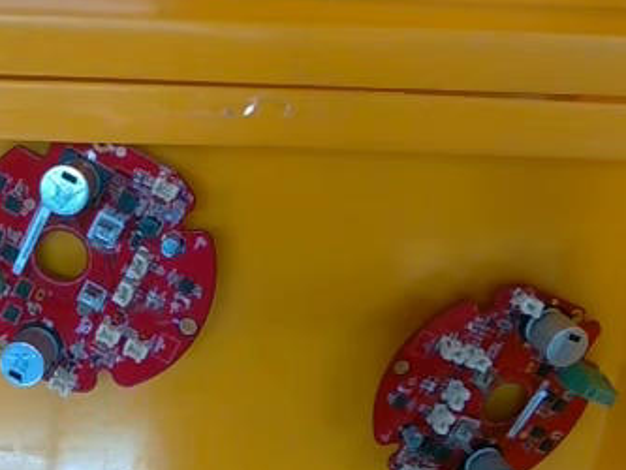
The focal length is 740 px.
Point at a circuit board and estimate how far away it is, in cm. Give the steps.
Pixel: (141, 290)
Opposite edges: (36, 340), (151, 159)
Span in pixels = √((151 - 36)² + (340 - 159)²) = 214 px
Physical span ≈ 7.5 cm
Distance = focal length · physical span / span in pixels = 740 · 7.5 / 214 = 25.9 cm
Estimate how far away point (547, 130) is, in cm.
19.0
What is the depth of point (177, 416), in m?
0.286
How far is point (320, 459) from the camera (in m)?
0.296
